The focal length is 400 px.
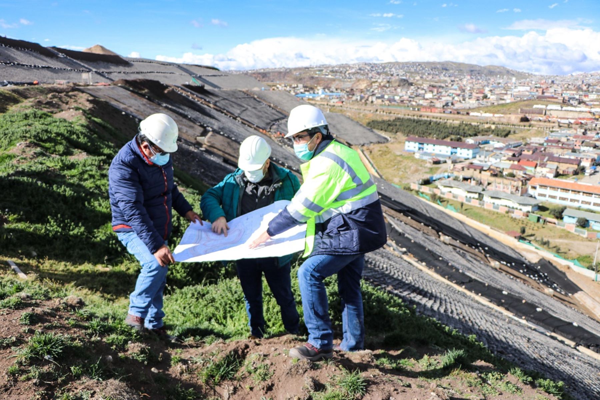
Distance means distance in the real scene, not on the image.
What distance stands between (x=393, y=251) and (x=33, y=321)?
13.9m

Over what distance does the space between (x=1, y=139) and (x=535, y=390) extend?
11009mm

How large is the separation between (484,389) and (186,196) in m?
6.64

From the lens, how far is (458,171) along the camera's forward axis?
5019cm

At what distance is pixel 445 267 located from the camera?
49.0ft

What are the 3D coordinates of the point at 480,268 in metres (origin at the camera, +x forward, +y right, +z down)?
(17.64, 7.94, 3.00)

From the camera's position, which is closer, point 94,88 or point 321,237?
point 321,237

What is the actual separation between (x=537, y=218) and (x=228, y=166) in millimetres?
31055

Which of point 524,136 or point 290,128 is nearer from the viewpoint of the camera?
point 290,128

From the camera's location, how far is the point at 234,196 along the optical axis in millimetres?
3715

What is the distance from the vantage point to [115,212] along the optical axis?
339 centimetres

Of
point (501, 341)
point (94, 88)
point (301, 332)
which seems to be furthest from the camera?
point (94, 88)

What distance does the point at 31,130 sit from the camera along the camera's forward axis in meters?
9.84

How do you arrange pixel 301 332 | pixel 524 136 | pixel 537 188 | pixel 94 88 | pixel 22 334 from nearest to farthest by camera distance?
1. pixel 22 334
2. pixel 301 332
3. pixel 94 88
4. pixel 537 188
5. pixel 524 136

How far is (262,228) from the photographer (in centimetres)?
347

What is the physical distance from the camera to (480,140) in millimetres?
70062

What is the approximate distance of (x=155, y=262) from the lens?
3.29m

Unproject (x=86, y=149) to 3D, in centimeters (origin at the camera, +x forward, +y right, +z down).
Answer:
(1002, -533, -127)

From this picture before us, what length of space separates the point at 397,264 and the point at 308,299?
9782 millimetres

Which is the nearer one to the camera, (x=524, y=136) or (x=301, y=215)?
(x=301, y=215)

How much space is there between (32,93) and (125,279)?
1507cm

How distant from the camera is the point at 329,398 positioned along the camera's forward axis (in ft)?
8.81

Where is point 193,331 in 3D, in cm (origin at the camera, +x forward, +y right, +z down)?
(382, -101, 125)
